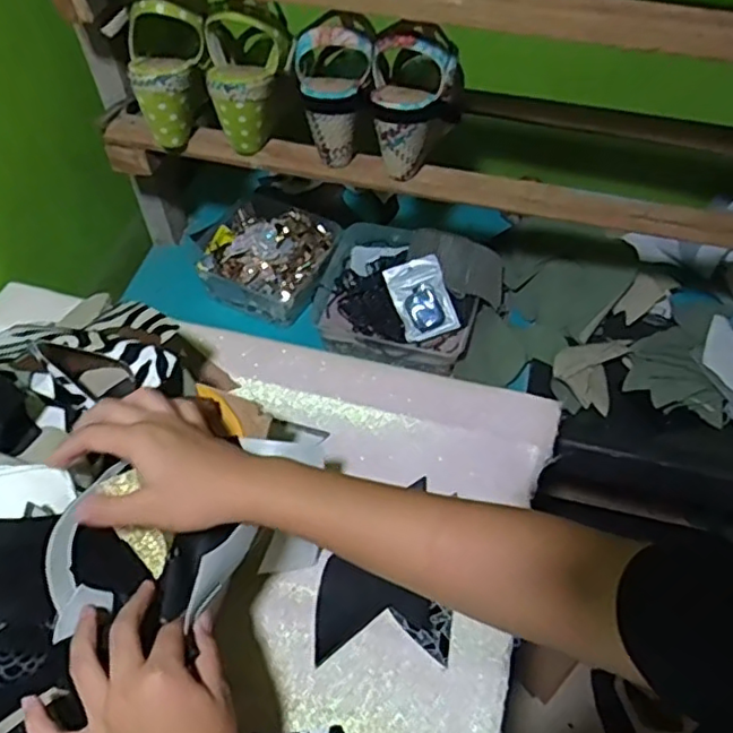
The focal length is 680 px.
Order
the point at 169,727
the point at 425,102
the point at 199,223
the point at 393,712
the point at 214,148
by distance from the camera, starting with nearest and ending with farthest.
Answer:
the point at 169,727 → the point at 393,712 → the point at 425,102 → the point at 214,148 → the point at 199,223

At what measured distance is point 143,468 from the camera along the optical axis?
420 millimetres

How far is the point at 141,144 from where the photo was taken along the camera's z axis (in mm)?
764

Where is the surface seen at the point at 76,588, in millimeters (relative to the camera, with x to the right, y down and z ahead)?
(-186, 142, 446)

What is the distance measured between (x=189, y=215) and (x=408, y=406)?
529 millimetres

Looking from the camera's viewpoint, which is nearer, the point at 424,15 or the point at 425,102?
the point at 424,15

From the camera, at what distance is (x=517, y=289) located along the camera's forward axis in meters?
0.932

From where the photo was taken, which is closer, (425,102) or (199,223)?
(425,102)

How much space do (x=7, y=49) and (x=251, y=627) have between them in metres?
0.612

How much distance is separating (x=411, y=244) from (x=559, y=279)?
20.6 cm

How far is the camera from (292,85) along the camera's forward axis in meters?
0.685

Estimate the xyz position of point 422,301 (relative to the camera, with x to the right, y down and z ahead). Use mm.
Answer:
(69, -80, 833)

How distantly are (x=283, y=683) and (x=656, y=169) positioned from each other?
0.738 metres

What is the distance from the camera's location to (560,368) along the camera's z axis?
838mm

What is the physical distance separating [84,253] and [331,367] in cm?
40.8

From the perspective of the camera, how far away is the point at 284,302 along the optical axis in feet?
2.853

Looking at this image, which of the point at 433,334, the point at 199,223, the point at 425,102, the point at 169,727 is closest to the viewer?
the point at 169,727

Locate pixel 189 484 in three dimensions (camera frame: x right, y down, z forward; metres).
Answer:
(-0.108, 0.072, 0.420)

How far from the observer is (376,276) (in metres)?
0.851

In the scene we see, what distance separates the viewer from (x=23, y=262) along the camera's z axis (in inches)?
31.24

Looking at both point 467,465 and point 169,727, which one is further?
point 467,465

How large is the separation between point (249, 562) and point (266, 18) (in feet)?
1.628

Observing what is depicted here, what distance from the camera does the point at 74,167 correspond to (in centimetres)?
83.0
